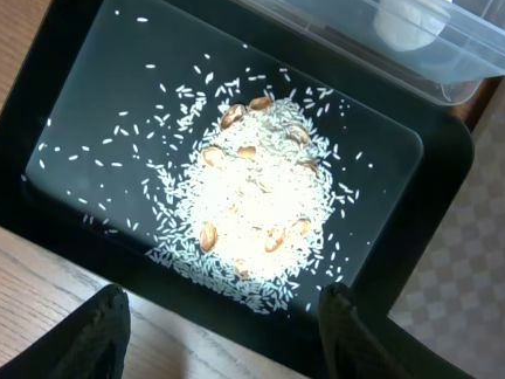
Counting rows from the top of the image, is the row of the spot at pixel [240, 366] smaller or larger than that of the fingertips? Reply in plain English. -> The row number is larger for the spot at pixel [240, 366].
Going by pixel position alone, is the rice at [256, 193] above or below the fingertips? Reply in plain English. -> In the photo, the rice at [256, 193] is above the fingertips.
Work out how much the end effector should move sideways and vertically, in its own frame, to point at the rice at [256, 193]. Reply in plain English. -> The sideways and vertical offset from the gripper's axis to the rice at [256, 193] is 1.0 in to the right and 2.4 in down.
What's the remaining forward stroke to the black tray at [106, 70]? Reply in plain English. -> The approach depth from the fingertips to the black tray at [106, 70] is about 7.7 in.
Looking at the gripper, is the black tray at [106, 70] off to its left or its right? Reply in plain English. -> To reach the black tray at [106, 70], the hand has to go left.
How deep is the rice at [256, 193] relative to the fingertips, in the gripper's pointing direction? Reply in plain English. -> The forward distance from the fingertips along the approach axis to the rice at [256, 193] is 6.3 in.
